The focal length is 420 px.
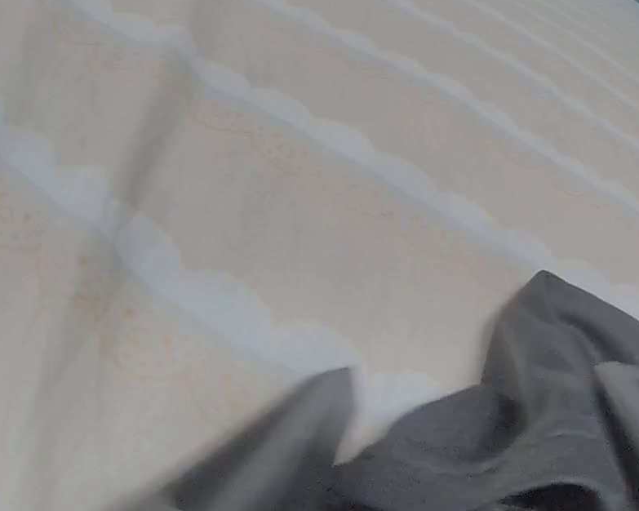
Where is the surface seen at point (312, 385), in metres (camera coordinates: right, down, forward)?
(-0.002, 0.025, 0.086)

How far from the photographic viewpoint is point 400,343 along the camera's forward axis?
125 millimetres

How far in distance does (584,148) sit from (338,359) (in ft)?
0.637

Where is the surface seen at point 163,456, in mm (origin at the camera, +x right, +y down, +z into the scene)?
(-37, 45, 98)

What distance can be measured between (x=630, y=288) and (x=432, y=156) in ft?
0.353

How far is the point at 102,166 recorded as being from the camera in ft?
0.442

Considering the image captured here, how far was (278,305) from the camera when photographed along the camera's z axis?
12.4cm

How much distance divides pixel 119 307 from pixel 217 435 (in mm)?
40

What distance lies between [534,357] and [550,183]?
0.421ft

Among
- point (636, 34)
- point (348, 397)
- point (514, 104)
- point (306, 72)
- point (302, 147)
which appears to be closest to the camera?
point (348, 397)

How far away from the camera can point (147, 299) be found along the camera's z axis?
0.383ft

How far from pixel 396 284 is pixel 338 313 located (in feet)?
0.072

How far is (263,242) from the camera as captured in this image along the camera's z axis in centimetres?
13.4

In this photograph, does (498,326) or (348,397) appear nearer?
(348,397)

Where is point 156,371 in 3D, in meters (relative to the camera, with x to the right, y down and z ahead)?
(-0.040, 0.028, 0.108)

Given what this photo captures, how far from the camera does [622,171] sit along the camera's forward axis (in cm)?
20.7

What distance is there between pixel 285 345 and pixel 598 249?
0.463 ft

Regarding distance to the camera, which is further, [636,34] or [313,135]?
[636,34]

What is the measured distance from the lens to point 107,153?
13.8cm

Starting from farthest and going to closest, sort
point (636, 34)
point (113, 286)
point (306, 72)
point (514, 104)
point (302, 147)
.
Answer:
point (636, 34) > point (514, 104) > point (306, 72) > point (302, 147) > point (113, 286)

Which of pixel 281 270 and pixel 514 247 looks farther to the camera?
pixel 514 247

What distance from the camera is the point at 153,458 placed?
0.098 metres

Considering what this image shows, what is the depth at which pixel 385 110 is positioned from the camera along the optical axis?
7.23 inches
